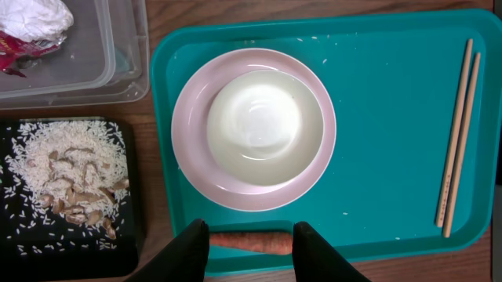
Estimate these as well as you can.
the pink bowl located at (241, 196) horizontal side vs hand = left
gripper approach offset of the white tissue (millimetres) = 199
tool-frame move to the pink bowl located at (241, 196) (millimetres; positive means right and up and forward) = -13, -124, +179
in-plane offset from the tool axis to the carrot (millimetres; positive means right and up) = +26, -178
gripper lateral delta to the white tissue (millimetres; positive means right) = -208
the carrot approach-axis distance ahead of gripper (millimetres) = 155
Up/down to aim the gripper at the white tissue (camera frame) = up
